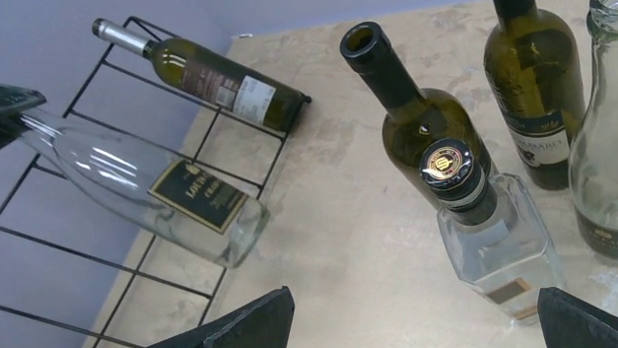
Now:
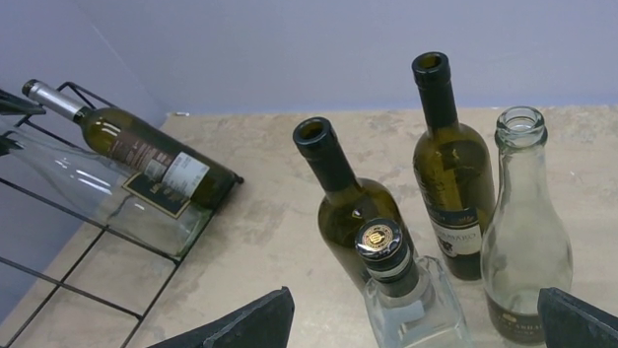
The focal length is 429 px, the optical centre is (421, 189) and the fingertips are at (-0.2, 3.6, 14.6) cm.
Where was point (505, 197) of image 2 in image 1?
[599, 97]
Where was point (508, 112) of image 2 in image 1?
out of view
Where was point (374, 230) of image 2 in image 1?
[440, 153]
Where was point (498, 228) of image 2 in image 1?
[590, 134]
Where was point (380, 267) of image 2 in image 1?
[450, 196]
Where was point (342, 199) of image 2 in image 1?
[406, 115]
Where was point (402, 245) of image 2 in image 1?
[475, 169]
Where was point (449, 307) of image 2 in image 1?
[534, 226]
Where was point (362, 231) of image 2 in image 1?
[427, 154]
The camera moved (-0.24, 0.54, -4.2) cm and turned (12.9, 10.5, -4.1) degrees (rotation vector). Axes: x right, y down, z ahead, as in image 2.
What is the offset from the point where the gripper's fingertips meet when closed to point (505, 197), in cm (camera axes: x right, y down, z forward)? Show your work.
Same point in image 1: (599, 97)
Lens distortion: small, but the parallax is too slight for a reliable depth
Estimated depth ≈ 31.5 cm
Right of the camera = (x - centre x) × depth / focal length = (505 - 421) × 31.5 / 429 = 6.2 cm
Down from the camera = (y - centre y) × depth / focal length = (197 - 189) × 31.5 / 429 = 0.6 cm
From the fingertips = (right, down, depth) - fingertips = (6.2, 0.6, 31.5) - (-0.2, 3.6, 14.6) = (6.4, -3.0, 16.9) cm
Is that point where the fingertips would close? no
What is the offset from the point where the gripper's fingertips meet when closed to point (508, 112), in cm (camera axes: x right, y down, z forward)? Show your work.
Same point in image 1: out of view, so can't triangulate
Estimated depth ≈ 26.7 cm
Right of the camera = (x - centre x) × depth / focal length = (508 - 421) × 26.7 / 429 = 5.4 cm
Down from the camera = (y - centre y) × depth / focal length = (112 - 189) × 26.7 / 429 = -4.8 cm
From the fingertips = (right, down, depth) - fingertips = (5.4, -4.8, 26.7) - (-0.2, 3.6, 14.6) = (5.6, -8.4, 12.1) cm
Is that point where the fingertips would close? no
